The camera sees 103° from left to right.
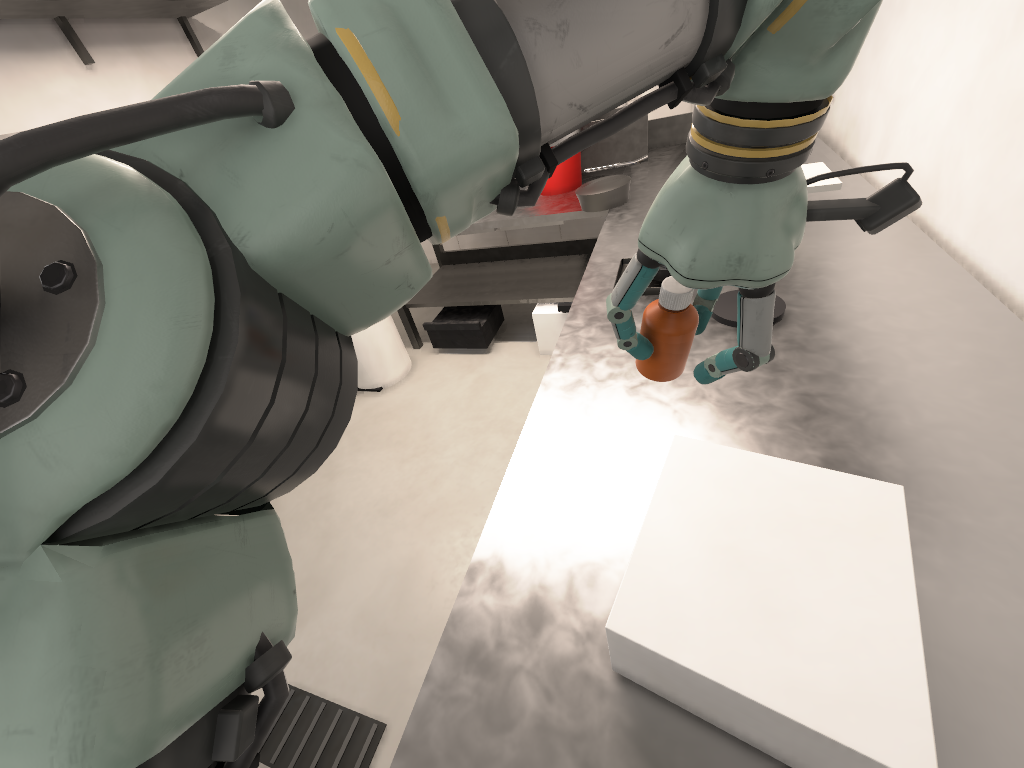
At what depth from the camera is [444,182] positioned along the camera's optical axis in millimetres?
116

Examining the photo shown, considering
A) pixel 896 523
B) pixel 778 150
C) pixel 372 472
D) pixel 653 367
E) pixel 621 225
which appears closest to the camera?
pixel 778 150

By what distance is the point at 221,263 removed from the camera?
9.3 centimetres

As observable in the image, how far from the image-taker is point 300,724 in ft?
4.494

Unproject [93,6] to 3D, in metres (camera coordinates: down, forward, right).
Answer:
(-1.791, 1.944, -1.986)

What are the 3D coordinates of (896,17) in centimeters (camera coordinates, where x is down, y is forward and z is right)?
(-138.4, 154.7, 145.2)

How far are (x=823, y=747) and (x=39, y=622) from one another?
1.852ft

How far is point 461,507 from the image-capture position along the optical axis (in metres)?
1.933

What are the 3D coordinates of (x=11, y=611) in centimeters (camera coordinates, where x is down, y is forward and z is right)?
(4.3, 7.8, -9.5)

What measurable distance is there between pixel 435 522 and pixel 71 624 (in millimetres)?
1933

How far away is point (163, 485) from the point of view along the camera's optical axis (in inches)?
3.40

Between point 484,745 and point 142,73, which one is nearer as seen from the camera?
point 484,745

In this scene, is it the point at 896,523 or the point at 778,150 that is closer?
the point at 778,150

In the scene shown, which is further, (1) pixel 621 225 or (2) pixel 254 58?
(1) pixel 621 225

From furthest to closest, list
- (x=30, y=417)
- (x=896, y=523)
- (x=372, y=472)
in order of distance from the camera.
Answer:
(x=372, y=472)
(x=896, y=523)
(x=30, y=417)

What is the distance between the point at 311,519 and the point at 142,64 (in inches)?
106.07

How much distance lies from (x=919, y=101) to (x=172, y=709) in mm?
2186

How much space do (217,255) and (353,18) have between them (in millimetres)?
70

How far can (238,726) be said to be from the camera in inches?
4.10

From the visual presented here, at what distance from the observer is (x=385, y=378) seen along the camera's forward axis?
9.242 ft

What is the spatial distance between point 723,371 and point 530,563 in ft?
1.704

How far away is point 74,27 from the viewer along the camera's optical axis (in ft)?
6.657

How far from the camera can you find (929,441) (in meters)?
0.714
